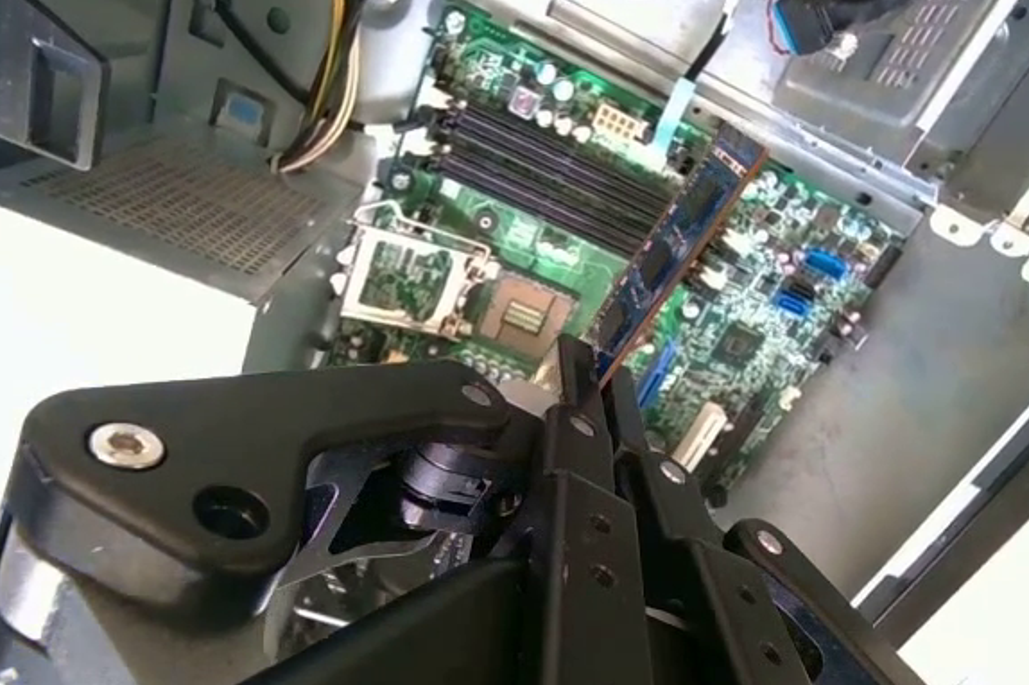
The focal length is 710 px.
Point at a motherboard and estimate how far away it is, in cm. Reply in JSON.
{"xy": [531, 192], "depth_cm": 33.1}
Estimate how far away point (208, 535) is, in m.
0.066
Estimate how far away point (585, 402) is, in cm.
13.7
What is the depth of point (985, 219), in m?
0.206
